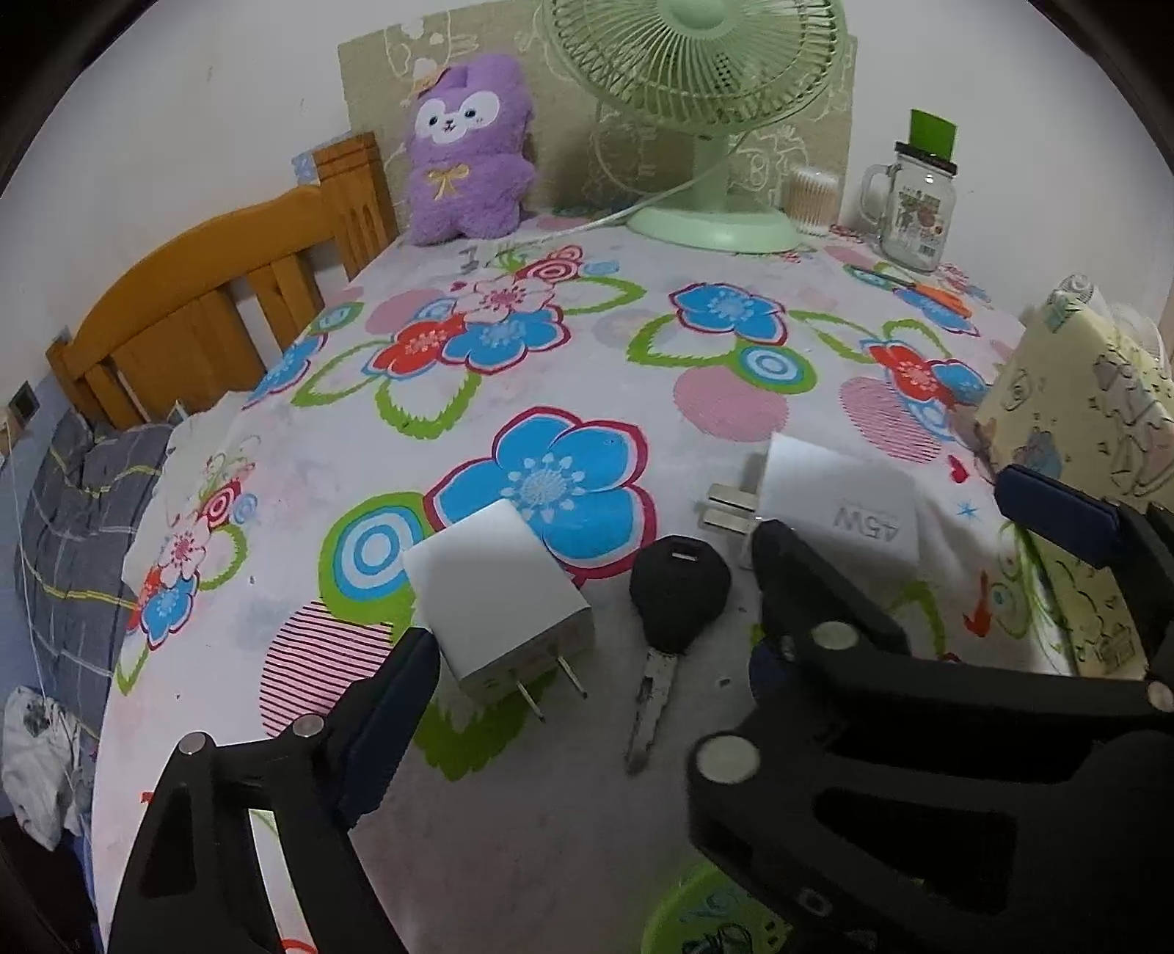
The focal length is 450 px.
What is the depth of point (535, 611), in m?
0.110
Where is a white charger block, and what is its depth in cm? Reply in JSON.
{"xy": [499, 604], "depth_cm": 11.2}
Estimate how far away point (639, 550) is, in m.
0.148
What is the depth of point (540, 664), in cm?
11.7
